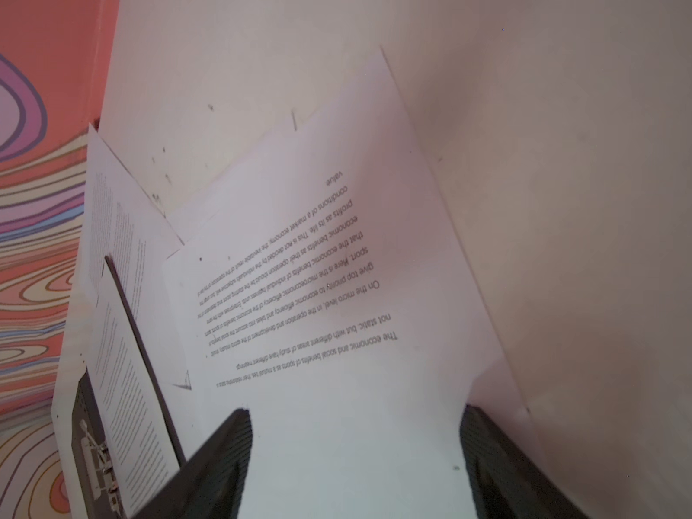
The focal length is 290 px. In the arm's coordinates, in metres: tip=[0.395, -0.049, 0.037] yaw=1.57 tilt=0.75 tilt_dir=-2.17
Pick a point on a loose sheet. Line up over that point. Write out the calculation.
Loose sheet: at (334, 269)
Going straight down, the gripper lands at: (389, 392)
Offset right in the picture ≈ -0.027 m
Offset up in the picture ≈ 0.044 m
Picture right, in the arm's axes = (cos(yaw), sin(yaw)) = (cos(1.57), sin(1.57)) = (0.001, 1.000)
Picture up, in the arm's axes = (-sin(yaw), cos(yaw)) = (-1.000, 0.001)
Move = offset right × picture right + offset up × picture up = -0.027 × (0.001, 1.000) + 0.044 × (-1.000, 0.001) = (-0.044, -0.027) m
Goal = tip + move = (0.395, -0.049) + (-0.044, -0.027) = (0.351, -0.076) m
Distance to move = √((-0.044)² + (-0.027)²) = 0.052 m
Lined up to begin with (within 0.02 m)? 0.052 ≥ 0.02, so no
